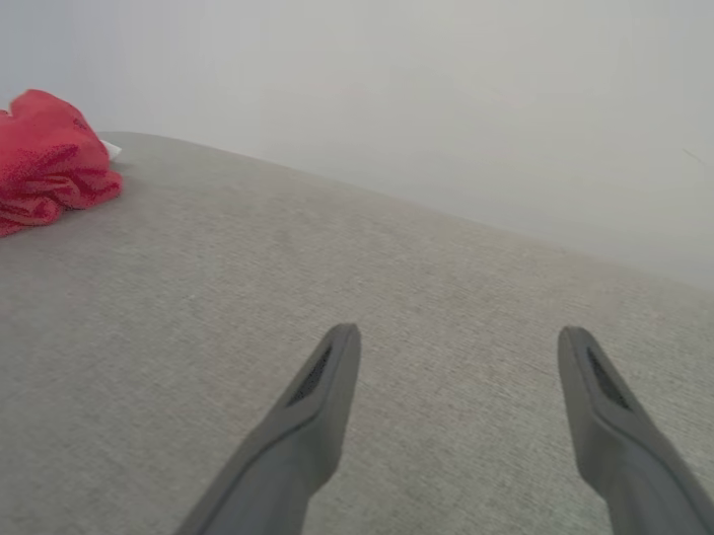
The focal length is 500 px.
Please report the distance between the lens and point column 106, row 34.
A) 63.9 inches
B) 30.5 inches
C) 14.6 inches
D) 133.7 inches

B

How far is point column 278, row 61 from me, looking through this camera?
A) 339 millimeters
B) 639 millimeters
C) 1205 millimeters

B

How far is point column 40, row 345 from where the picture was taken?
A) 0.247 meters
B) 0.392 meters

A

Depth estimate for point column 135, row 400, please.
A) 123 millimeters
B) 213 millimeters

B

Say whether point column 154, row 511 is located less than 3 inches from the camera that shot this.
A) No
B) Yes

A

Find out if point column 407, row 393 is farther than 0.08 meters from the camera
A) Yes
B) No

A

